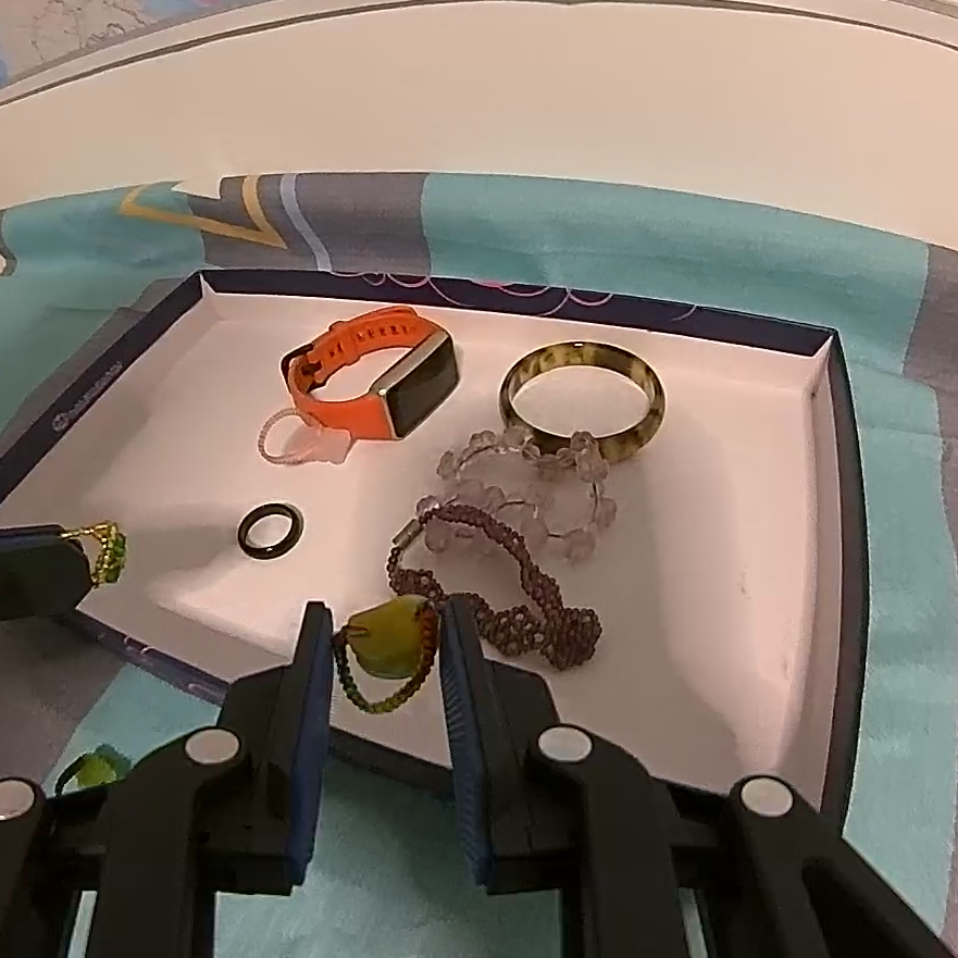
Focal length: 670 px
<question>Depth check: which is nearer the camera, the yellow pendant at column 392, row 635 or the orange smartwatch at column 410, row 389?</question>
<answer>the yellow pendant</answer>
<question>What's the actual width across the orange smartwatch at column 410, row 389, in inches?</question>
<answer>2.5 in</answer>
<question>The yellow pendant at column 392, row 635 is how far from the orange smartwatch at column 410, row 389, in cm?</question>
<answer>13.3 cm</answer>
